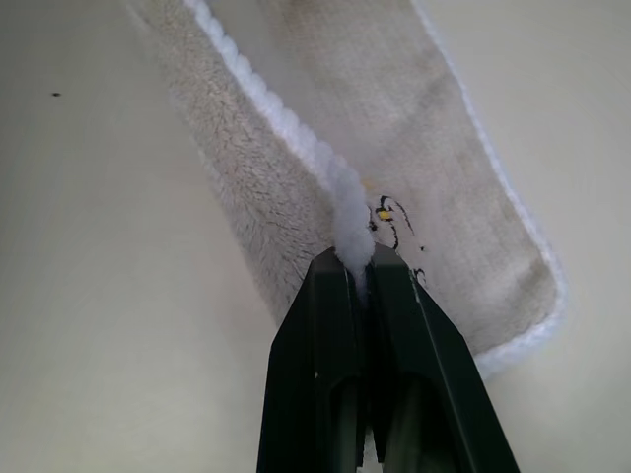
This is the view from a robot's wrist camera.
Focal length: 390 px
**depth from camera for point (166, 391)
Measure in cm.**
approx. 13.7 cm

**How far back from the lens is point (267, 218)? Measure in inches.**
approx. 4.3 in

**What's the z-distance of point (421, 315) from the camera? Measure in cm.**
approx. 6.5 cm

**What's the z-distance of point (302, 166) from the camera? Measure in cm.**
approx. 10.2 cm

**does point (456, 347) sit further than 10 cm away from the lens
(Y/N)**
N

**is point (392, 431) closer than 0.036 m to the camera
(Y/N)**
N

